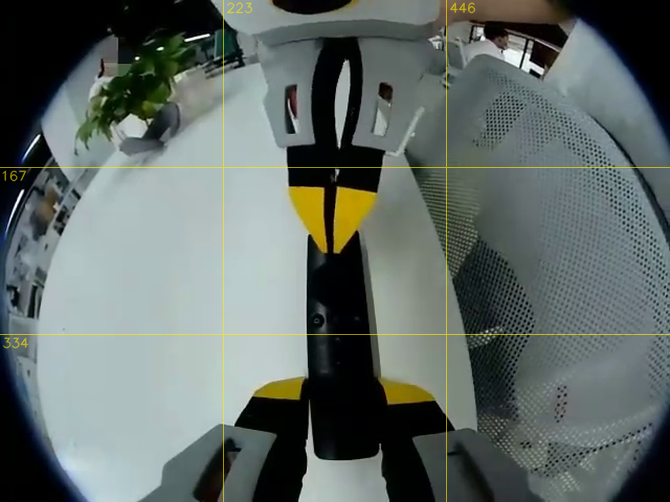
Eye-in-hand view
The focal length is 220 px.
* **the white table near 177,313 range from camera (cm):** 14.6
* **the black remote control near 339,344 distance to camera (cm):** 11.6
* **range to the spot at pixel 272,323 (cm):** 14.4
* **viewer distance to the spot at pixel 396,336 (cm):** 13.7
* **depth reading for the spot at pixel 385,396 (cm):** 8.5
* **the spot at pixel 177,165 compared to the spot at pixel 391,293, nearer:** spot at pixel 391,293
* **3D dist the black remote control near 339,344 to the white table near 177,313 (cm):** 14.4
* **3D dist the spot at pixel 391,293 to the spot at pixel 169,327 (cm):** 18.6
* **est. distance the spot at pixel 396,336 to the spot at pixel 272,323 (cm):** 8.4
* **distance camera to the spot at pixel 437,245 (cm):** 16.7
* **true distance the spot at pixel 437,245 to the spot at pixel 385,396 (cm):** 12.5
